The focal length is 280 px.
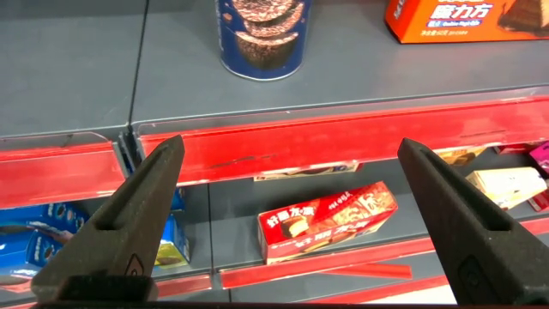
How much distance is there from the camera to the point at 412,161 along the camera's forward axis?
11.2 cm

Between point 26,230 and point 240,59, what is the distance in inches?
18.57

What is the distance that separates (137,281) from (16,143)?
0.172 meters

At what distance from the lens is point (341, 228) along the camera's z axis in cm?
46.9

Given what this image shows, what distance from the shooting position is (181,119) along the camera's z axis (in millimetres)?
190

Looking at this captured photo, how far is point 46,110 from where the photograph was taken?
0.603ft

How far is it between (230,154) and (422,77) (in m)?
0.165

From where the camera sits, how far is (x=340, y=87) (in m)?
0.215

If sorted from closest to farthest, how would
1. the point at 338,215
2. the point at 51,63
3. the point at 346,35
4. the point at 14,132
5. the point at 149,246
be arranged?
the point at 149,246
the point at 14,132
the point at 51,63
the point at 346,35
the point at 338,215

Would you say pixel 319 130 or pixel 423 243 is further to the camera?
pixel 423 243

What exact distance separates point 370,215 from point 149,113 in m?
0.393

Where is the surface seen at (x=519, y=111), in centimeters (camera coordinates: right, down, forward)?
(20.5, -3.5, 23.1)

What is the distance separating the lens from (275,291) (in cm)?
58.9

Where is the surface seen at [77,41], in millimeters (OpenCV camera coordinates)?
(-158, -91, 225)

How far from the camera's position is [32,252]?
422mm

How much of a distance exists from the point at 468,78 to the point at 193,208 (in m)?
0.501

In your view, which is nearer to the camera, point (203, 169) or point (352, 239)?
point (203, 169)

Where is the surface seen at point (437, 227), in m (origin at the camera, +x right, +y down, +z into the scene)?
(0.056, 0.025, 0.095)

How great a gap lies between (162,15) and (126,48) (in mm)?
52

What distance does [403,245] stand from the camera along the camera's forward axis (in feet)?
1.807

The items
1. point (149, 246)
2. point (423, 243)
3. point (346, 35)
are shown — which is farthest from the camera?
point (423, 243)

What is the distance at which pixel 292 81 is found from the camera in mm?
216

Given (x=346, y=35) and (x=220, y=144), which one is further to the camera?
(x=346, y=35)
